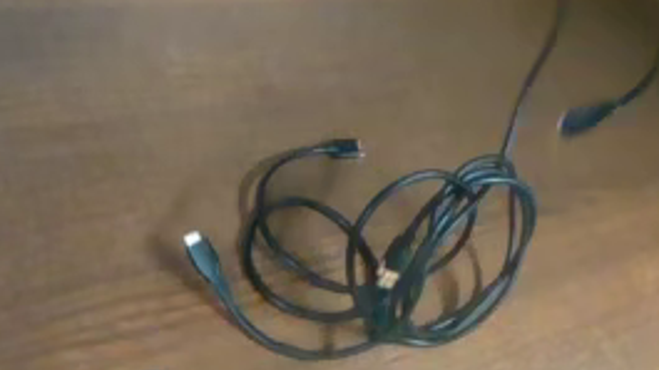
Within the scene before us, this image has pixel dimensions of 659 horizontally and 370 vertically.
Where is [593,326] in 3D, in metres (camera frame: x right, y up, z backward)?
(0.222, -0.120, -0.661)

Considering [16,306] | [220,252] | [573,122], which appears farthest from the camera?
[573,122]

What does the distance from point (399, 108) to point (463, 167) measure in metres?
0.080

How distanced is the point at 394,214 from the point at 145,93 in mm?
208

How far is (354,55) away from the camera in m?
0.739

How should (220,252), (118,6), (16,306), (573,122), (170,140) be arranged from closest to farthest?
(16,306) → (220,252) → (170,140) → (118,6) → (573,122)

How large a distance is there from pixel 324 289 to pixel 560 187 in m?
0.281

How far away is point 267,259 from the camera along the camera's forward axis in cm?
58.4

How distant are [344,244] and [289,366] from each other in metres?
0.108

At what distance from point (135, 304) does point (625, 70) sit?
0.631m

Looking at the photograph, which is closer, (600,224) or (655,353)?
(655,353)

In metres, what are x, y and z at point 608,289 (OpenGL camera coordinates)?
(0.246, -0.094, -0.692)

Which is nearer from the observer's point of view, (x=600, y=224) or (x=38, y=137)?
(x=38, y=137)

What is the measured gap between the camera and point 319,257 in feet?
1.972

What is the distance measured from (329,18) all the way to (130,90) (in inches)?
8.37

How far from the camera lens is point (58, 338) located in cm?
50.6

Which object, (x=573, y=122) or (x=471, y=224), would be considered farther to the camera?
(x=573, y=122)

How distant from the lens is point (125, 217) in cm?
56.5

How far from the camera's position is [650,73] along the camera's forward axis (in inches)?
36.49

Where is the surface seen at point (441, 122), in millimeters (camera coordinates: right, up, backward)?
(103, 57, -732)

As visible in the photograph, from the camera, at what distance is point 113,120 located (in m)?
0.605

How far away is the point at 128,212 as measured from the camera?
56.8 cm

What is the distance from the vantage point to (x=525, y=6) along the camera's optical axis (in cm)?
90.1
